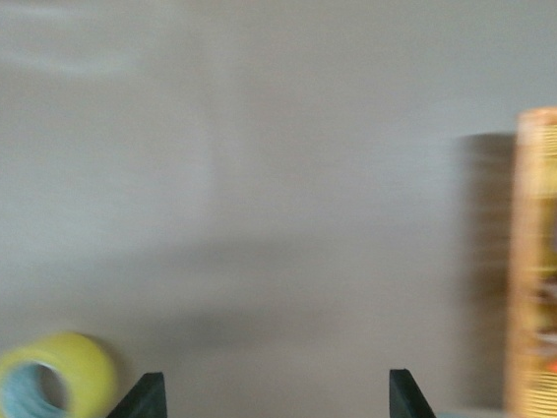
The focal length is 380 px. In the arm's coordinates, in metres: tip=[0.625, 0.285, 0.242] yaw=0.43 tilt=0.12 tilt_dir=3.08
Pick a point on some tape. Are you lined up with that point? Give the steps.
Tape: at (86, 369)
Where the gripper would land: (315, 280)
Error right in the image ≈ -0.234 m
Error up in the image ≈ -0.085 m
Image right, in the arm's axes = (cos(yaw), sin(yaw)) = (cos(0.43), sin(0.43)) = (0.909, 0.417)
Image up, in the arm's axes = (-sin(yaw), cos(yaw)) = (-0.417, 0.909)
Move = error right · image right + error up · image up = -0.234 · (0.909, 0.417) + (-0.085) · (-0.417, 0.909) = (-0.177, -0.175) m
Goal = tip + move = (0.625, 0.285) + (-0.177, -0.175) = (0.448, 0.110) m
Distance to move = √((-0.177)² + (-0.175)²) = 0.249 m
Lined up (within 0.02 m)? 0.249 ≥ 0.02, so no
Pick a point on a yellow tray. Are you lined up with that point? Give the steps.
Yellow tray: at (526, 295)
Where the gripper would land: (315, 280)
Error right in the image ≈ 0.183 m
Error up in the image ≈ -0.001 m
Image right, in the arm's axes = (cos(yaw), sin(yaw)) = (cos(0.43), sin(0.43)) = (0.909, 0.417)
Image up, in the arm's axes = (-sin(yaw), cos(yaw)) = (-0.417, 0.909)
Move = error right · image right + error up · image up = 0.183 · (0.909, 0.417) + (-0.001) · (-0.417, 0.909) = (0.167, 0.075) m
Goal = tip + move = (0.625, 0.285) + (0.167, 0.075) = (0.792, 0.360) m
Distance to move = √(0.167² + 0.075²) = 0.183 m
Lined up (within 0.02 m)? 0.183 ≥ 0.02, so no
